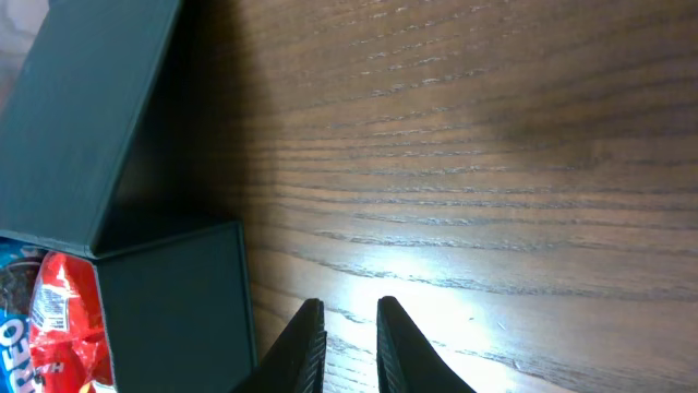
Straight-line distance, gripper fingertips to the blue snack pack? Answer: 10.2in
